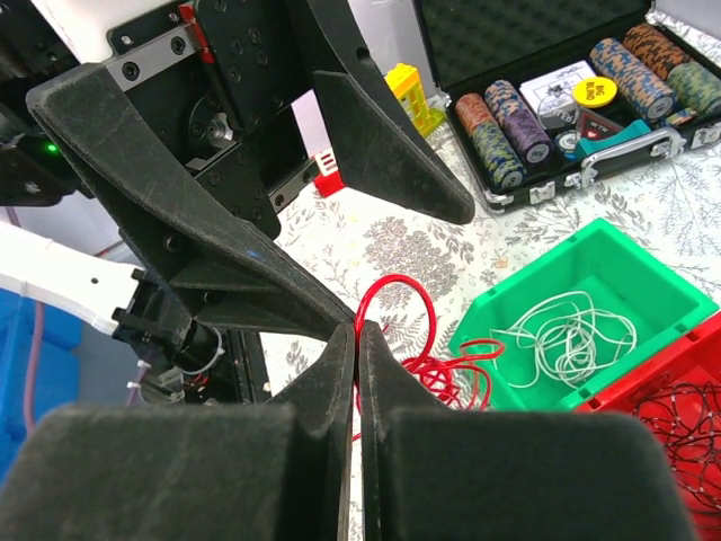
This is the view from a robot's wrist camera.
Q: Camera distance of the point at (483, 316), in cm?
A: About 40.6 cm from the camera.
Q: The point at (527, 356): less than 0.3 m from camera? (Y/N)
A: N
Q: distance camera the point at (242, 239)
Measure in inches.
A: That's 5.6 in.
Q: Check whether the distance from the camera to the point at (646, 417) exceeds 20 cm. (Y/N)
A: Y
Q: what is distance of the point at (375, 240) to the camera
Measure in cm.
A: Depth: 57.9 cm.
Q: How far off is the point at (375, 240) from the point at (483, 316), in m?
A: Looks like 0.213 m.
